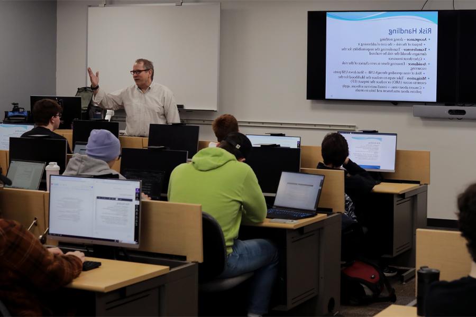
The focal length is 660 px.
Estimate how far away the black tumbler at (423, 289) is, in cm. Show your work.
Opposite edges: (425, 266), (424, 315)
Real size: about 15.5 cm
Apparent size = sqrt((425 - 424)^2 + (315 - 266)^2) = 49 px
Depth = focal length * real size / apparent size = 660 * 15.5 / 49 = 208.8 cm
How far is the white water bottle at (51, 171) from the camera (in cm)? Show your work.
Opposite edges: (46, 165), (48, 190)
Real size: about 16.6 cm
Apparent size = sqrt((48 - 46)^2 + (190 - 165)^2) = 25 px
Depth = focal length * real size / apparent size = 660 * 16.6 / 25 = 438.2 cm
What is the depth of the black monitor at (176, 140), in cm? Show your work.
Opposite edges: (148, 136), (198, 143)
Real size: about 40.4 cm
Apparent size = sqrt((198 - 148)^2 + (143 - 136)^2) = 50 px
Depth = focal length * real size / apparent size = 660 * 40.4 / 50 = 533.3 cm
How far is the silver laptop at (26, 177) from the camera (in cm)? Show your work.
Opposite edges: (6, 174), (42, 174)
Real size: about 22.6 cm
Apparent size = 42 - 6 = 36 px
Depth = focal length * real size / apparent size = 660 * 22.6 / 36 = 414.3 cm
